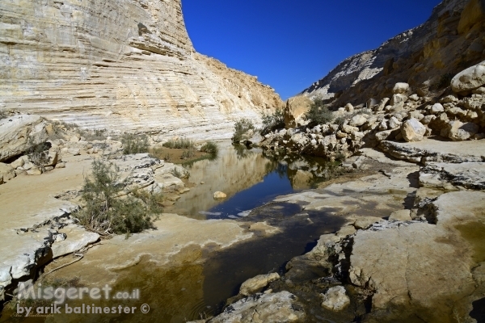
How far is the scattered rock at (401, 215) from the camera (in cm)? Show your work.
Opposite edges: (388, 218), (411, 218)
Real size ≈ 38.8 cm
Size in pixels = 411 - 388 = 23 px
Focal length ≈ 290 px
Depth = focal length × real size / size in pixels = 290 × 38.8 / 23 = 489.2 cm
